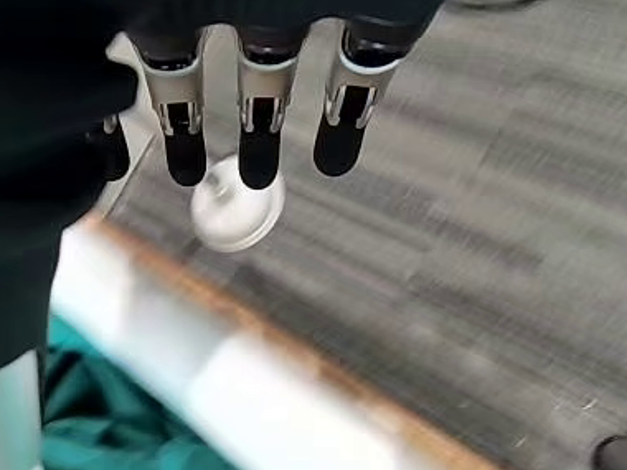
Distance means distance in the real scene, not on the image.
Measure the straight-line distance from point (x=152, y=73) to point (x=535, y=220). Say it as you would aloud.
Five hundred sixty-three millimetres

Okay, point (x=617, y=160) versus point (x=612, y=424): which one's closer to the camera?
Point (x=612, y=424)

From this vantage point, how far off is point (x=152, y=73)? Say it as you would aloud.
One hundred twenty-nine millimetres

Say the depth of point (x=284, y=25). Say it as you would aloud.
Ninety-six millimetres

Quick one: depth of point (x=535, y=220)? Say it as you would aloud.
Six hundred twenty-three millimetres

